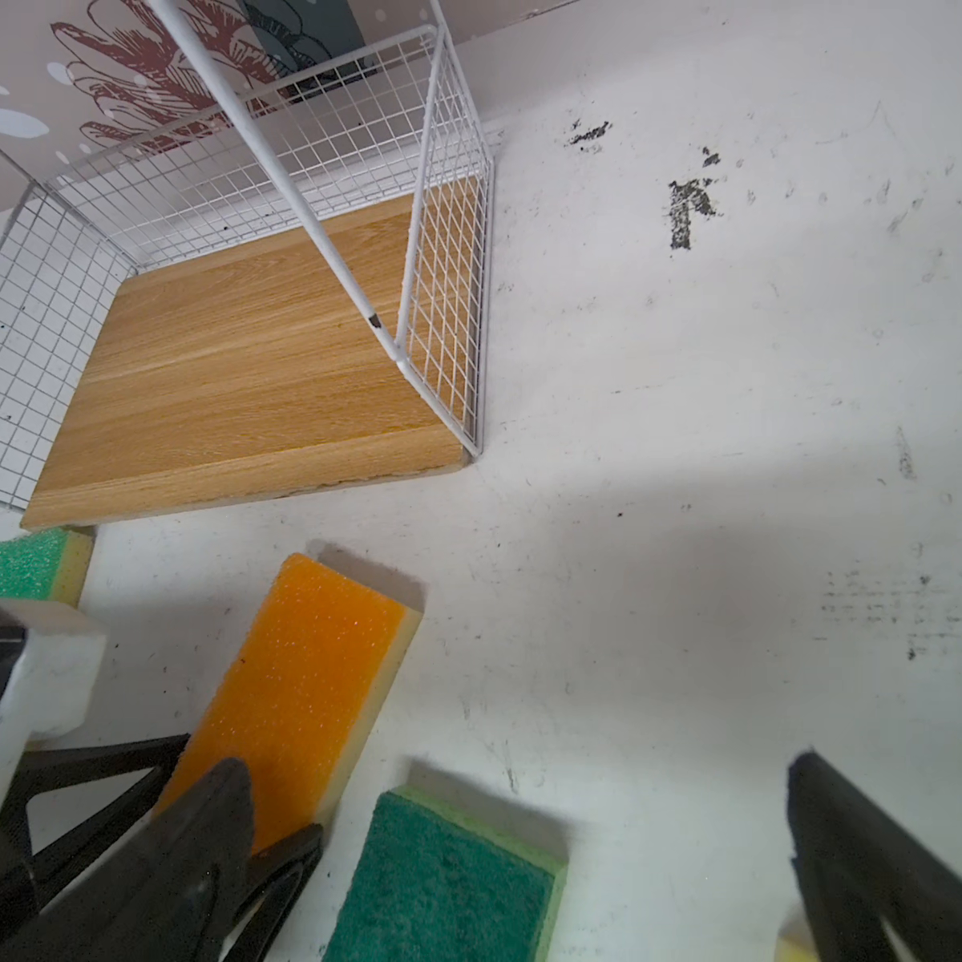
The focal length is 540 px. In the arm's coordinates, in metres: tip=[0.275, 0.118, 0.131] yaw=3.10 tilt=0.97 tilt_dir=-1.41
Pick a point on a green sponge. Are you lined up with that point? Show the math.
Green sponge: at (443, 883)
Going straight down, the gripper lands at: (609, 774)
Gap right in the picture ~ -0.056 m
Gap up in the picture ~ -0.030 m
Picture right, in the arm's axes = (cos(yaw), sin(yaw)) = (cos(3.10), sin(3.10)) = (-0.999, 0.042)
Picture up, in the arm's axes = (-sin(yaw), cos(yaw)) = (-0.042, -0.999)
Move = gap right * picture right + gap up * picture up = -0.056 * (-0.999, 0.042) + (-0.030) * (-0.042, -0.999) = (0.057, 0.028) m
New position = tip + move = (0.275, 0.118) + (0.057, 0.028) = (0.332, 0.146) m
Length of the move = sqrt(0.057**2 + 0.028**2) = 0.064 m
Lined up (within 0.02 m)? 0.064 >= 0.02, so no
